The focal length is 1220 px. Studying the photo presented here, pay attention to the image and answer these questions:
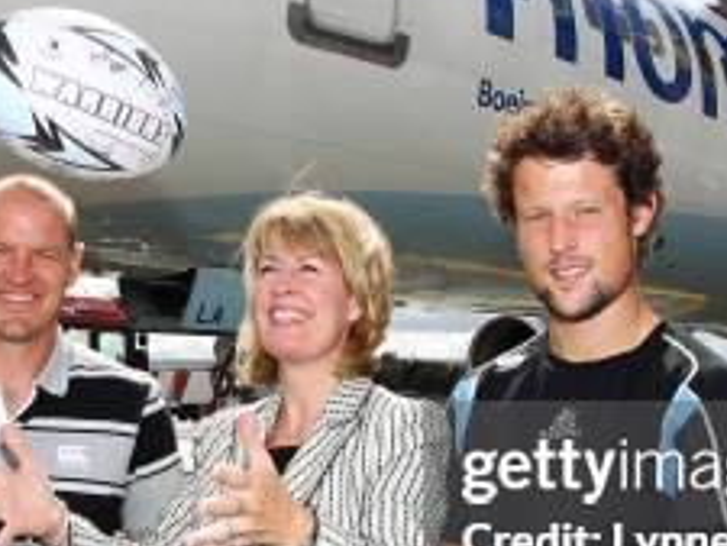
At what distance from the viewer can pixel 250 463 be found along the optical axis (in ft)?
5.70

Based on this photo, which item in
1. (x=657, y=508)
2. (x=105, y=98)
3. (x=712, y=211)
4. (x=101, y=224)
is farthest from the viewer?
(x=712, y=211)

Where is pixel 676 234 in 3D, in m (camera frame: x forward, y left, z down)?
(10.10, -2.49, -0.31)

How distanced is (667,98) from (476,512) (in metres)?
7.96

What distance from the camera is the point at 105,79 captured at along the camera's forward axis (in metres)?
4.15

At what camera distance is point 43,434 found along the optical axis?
225 centimetres

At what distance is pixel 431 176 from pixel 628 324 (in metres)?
5.38

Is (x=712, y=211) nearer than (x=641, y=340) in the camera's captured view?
No

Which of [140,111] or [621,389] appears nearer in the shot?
[621,389]

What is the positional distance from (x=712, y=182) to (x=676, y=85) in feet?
2.99

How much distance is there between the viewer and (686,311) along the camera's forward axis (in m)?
12.0

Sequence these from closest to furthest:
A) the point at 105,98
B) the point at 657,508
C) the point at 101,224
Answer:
1. the point at 657,508
2. the point at 105,98
3. the point at 101,224

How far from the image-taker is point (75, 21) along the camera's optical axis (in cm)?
429

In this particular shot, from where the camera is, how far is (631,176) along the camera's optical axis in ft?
7.01

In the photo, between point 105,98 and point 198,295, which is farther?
point 198,295

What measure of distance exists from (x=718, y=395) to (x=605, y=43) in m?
7.22

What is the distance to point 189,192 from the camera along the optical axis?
20.9ft

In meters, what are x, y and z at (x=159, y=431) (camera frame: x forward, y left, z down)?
(2.41, 0.41, 0.32)

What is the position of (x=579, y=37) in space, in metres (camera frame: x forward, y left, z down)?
(8.52, -1.46, -1.61)

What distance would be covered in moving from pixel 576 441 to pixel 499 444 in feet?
0.45

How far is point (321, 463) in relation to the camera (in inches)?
77.7

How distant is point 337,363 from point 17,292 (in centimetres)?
63

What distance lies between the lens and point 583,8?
8.74 meters
